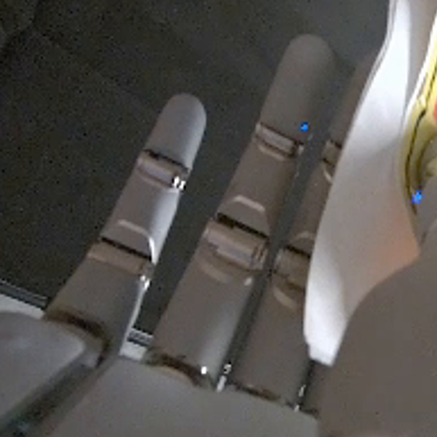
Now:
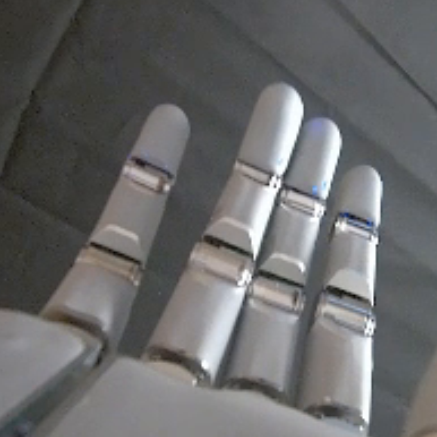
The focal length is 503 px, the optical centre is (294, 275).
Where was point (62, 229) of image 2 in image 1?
[92, 75]
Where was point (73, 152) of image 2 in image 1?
[103, 1]
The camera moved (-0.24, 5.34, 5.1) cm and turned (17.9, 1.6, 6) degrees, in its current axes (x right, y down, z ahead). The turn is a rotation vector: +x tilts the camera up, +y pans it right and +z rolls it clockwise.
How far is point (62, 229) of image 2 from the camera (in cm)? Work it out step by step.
In image 1: (92, 75)
Lens distortion: small, but non-square pixels can throw off triangulation
Depth ≈ 60.7 cm
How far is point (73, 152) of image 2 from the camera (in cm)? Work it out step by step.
In image 1: (103, 1)
Lens distortion: small, but non-square pixels can throw off triangulation
Depth ≈ 57.5 cm
